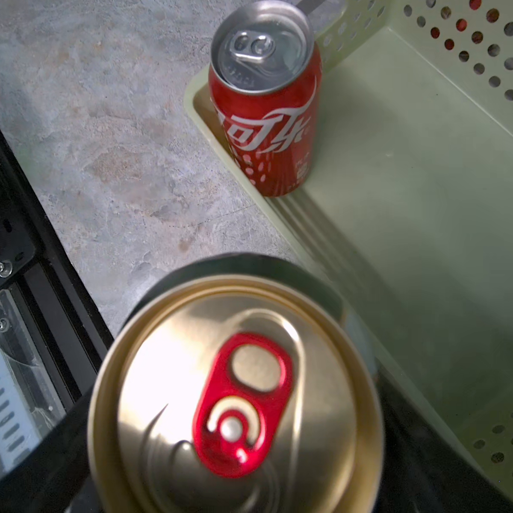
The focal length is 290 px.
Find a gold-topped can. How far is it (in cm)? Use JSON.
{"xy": [237, 408], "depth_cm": 6.3}
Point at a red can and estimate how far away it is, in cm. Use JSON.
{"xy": [265, 57], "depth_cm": 16.1}
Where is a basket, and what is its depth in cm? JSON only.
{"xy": [462, 210], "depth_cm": 22.9}
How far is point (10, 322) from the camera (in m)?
0.275
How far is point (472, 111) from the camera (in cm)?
24.4
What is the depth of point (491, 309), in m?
0.209
